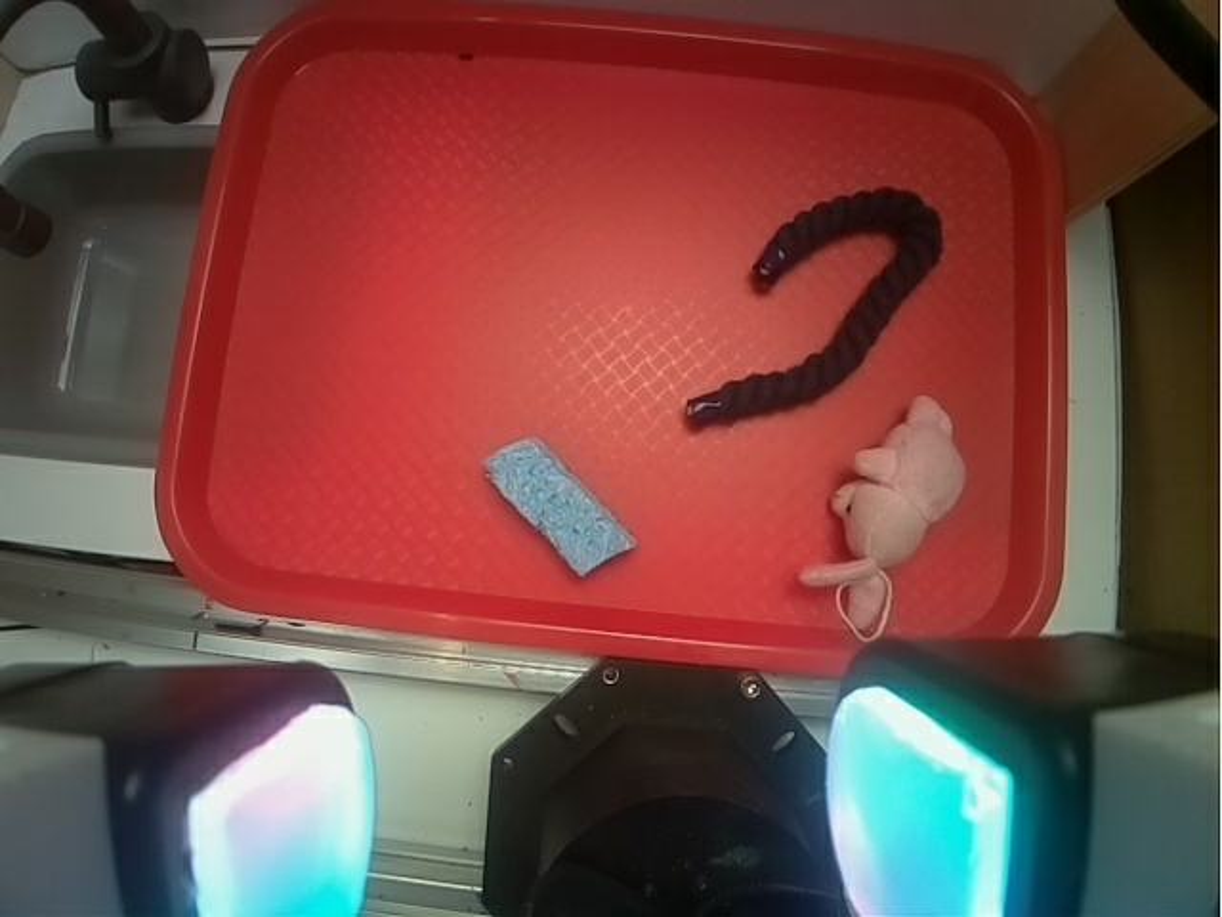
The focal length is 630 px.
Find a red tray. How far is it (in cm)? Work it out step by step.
Location: (344, 190)
Endpoints: (188, 294), (1065, 378)
Apparent size = √((1065 - 188)² + (378 - 294)²) = 881 px
Real size ≈ 41.5 cm
Distance from the camera = focal length × real size / apparent size = 630 × 41.5 / 881 = 29.7 cm
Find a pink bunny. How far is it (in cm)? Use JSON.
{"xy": [892, 499], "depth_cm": 26.0}
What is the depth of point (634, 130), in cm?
30.8
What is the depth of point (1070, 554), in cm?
28.8
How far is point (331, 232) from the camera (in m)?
0.308
